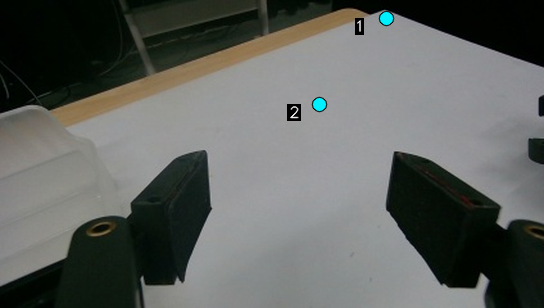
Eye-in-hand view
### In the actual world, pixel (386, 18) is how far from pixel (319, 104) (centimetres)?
28.6

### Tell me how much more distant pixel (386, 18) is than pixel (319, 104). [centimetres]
15.6

